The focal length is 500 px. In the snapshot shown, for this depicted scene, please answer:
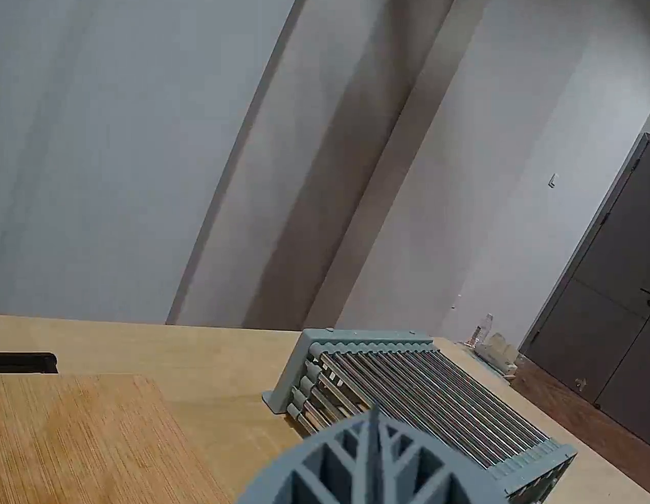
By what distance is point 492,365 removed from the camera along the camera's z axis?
2151 millimetres

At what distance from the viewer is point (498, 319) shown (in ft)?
12.31

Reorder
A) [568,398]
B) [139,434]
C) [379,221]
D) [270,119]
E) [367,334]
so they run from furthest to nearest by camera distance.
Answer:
[568,398], [379,221], [270,119], [367,334], [139,434]

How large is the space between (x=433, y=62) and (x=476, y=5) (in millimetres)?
282

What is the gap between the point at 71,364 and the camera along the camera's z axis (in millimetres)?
416

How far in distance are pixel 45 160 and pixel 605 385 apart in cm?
407.2

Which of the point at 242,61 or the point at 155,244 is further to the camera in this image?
the point at 155,244

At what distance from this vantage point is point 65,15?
4.262 ft

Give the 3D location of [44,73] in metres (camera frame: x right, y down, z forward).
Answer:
(-0.760, -0.481, 1.333)

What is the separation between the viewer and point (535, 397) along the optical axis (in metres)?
3.43

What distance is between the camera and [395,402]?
42.2cm

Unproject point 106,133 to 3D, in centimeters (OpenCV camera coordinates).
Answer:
(-57.8, -31.4, 133.5)

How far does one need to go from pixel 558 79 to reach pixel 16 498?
277.4 centimetres

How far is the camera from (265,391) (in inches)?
19.90

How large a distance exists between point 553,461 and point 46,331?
47.3cm

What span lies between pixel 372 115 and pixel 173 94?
938 millimetres

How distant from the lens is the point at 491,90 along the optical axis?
2.17 m

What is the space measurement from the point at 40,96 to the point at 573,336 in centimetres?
405.6

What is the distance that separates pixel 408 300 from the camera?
249.5 cm

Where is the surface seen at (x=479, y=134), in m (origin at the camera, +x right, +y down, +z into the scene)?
(0.700, -0.549, 2.249)

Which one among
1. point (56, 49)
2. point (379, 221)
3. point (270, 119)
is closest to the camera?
point (56, 49)

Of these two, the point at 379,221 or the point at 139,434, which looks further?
the point at 379,221

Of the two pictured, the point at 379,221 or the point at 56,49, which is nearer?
the point at 56,49
